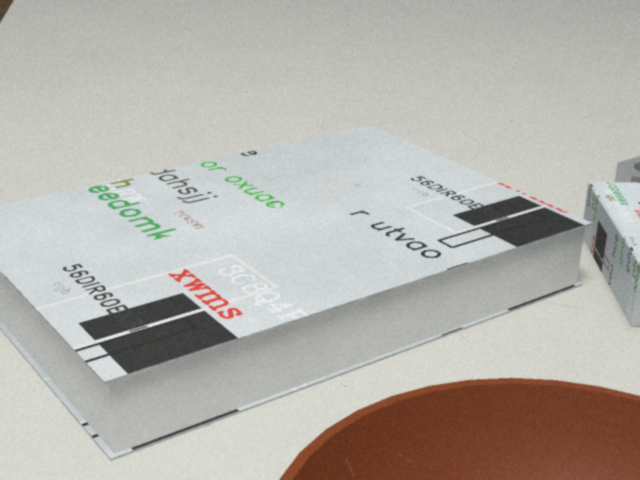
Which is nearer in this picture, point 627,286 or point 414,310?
point 414,310

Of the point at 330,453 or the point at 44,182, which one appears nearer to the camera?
the point at 330,453

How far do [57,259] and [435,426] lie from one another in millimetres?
165

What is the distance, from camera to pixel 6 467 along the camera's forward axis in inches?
12.32

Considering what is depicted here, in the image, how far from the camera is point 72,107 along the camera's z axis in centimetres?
63.7

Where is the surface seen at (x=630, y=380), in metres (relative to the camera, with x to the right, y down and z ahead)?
(0.111, 0.050, 0.365)

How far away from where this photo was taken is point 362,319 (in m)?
0.362

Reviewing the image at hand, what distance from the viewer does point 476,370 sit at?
1.211ft

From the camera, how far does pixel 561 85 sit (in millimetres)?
705

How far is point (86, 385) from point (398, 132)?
0.325 metres

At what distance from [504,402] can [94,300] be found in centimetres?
14.4

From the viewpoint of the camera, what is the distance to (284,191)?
0.443 meters

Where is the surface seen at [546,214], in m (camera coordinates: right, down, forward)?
(0.094, -0.011, 0.426)

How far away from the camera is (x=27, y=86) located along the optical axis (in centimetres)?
67.5

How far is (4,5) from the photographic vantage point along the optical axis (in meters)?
2.358

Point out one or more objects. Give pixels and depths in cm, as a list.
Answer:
- book [263, 276]: 36.9 cm

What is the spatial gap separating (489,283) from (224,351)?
0.390 ft

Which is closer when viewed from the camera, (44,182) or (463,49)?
(44,182)
